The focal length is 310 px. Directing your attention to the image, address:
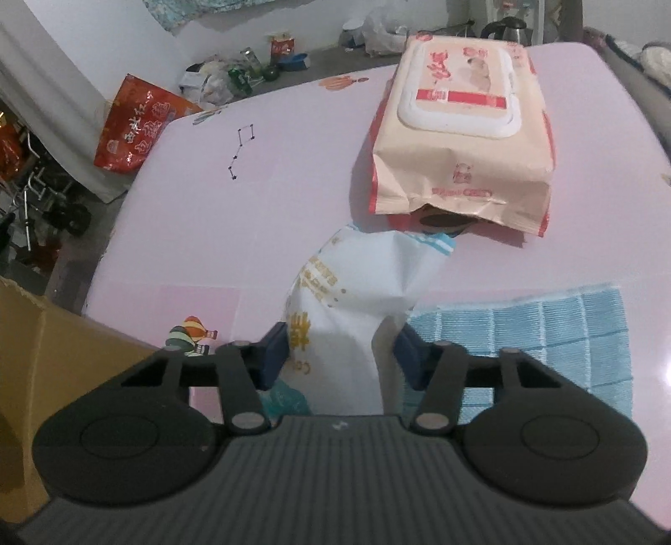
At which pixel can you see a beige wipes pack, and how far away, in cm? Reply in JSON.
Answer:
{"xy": [461, 138], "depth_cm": 15.8}

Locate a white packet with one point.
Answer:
(361, 302)

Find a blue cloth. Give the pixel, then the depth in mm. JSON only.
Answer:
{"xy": [545, 336], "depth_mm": 143}

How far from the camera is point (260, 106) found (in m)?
0.33

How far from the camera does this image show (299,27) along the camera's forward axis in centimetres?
117.0

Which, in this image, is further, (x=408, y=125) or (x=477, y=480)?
(x=408, y=125)

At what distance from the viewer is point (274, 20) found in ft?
3.72

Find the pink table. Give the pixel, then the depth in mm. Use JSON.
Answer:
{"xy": [260, 218], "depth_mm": 245}

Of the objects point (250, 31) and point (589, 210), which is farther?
point (250, 31)

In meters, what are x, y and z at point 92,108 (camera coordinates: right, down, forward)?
(-1.006, -0.597, 0.867)

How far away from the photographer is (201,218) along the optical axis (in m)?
0.27

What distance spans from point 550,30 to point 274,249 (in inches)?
56.84

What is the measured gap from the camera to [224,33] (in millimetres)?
1169

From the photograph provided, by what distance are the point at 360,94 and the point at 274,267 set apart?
187mm

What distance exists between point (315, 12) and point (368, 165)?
4.439ft

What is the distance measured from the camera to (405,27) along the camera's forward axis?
111.4 centimetres

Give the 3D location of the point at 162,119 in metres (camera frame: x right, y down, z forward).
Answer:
(-0.756, -0.578, 1.086)

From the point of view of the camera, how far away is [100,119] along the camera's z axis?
92.1cm

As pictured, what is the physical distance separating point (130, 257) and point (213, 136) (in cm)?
17.2

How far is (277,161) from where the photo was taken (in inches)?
10.65

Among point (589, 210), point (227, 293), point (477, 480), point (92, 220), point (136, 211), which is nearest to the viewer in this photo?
point (477, 480)
